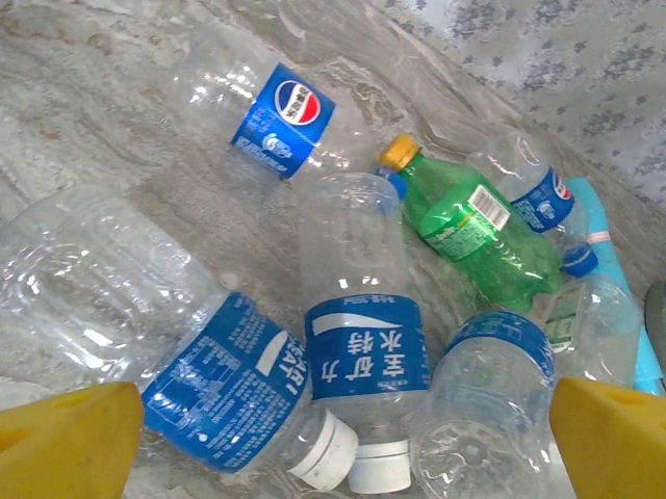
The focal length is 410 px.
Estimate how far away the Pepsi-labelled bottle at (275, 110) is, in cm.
23.3
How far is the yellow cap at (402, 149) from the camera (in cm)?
28.8
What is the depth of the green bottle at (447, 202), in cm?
29.8
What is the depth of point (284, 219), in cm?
26.4
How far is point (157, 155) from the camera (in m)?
0.238
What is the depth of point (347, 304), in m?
0.198
